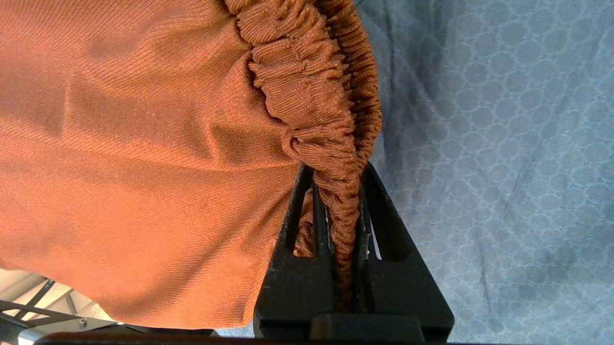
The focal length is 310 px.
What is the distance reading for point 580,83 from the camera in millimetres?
96

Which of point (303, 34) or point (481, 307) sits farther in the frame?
point (481, 307)

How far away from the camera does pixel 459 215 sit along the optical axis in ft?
0.406

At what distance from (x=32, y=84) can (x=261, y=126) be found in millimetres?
136

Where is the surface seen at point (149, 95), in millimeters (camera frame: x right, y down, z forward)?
(-69, -35, 134)

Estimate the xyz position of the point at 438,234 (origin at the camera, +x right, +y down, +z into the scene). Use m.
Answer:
(0.056, 0.025, 0.130)

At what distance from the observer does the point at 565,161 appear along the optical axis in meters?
0.108

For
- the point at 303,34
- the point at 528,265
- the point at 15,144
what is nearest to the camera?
the point at 303,34

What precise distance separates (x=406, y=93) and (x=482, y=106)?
0.026m

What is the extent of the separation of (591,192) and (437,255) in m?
0.059

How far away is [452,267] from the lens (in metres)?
0.135

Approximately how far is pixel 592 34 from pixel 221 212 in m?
0.154

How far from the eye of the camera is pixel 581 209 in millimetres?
112

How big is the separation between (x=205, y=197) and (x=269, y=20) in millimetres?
90

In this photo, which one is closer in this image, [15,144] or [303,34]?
[303,34]

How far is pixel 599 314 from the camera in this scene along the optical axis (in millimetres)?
124

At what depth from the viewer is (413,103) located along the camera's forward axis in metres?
0.115

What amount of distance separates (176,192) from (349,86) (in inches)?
4.12

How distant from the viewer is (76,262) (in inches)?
9.16

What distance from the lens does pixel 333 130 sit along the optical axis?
0.098 metres

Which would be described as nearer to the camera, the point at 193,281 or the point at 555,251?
the point at 555,251

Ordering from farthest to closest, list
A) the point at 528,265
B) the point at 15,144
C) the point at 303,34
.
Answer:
the point at 15,144, the point at 528,265, the point at 303,34

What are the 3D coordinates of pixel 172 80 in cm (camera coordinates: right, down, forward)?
(-5.5, -3.9, 12.5)
